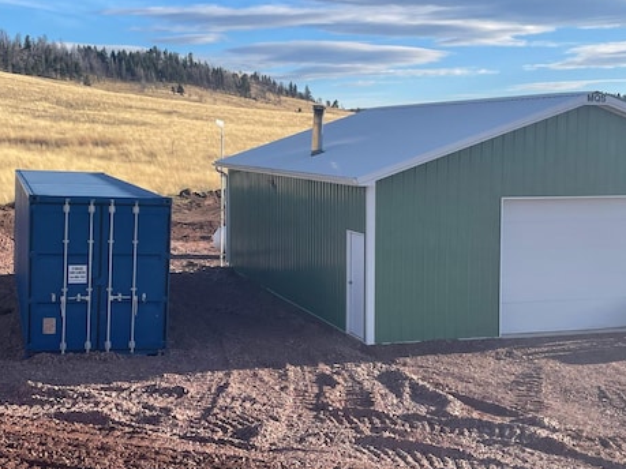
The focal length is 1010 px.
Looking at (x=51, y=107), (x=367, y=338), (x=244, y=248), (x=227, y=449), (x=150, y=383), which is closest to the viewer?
(x=227, y=449)

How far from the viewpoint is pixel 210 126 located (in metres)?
65.0

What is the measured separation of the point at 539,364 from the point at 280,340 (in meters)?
4.02

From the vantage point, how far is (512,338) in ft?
52.9

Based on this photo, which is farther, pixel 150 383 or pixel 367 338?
pixel 367 338

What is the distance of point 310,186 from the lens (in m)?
17.9

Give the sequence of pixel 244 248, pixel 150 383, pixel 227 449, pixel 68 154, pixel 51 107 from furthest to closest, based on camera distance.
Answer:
1. pixel 51 107
2. pixel 68 154
3. pixel 244 248
4. pixel 150 383
5. pixel 227 449

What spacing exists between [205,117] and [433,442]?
64266 millimetres

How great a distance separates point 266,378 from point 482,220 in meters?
4.62

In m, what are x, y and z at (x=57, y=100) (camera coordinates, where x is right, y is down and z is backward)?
(-17.71, -9.33, -70.04)

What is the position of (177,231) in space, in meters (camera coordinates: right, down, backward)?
(-4.19, -0.11, -31.32)

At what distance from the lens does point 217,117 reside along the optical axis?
72.4 metres

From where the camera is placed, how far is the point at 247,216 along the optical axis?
2255cm

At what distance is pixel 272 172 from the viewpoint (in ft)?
64.9

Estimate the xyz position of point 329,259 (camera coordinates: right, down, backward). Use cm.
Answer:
(28, 42, -1694)

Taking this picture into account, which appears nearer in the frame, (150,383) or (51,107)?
(150,383)

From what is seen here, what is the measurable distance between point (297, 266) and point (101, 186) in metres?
3.89

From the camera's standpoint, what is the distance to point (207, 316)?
17.8 metres

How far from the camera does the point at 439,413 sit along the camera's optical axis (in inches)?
458

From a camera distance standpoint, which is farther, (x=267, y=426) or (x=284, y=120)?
(x=284, y=120)

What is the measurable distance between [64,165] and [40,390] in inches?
1250

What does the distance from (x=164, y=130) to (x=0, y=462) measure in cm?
5149

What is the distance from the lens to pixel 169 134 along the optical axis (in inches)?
2262
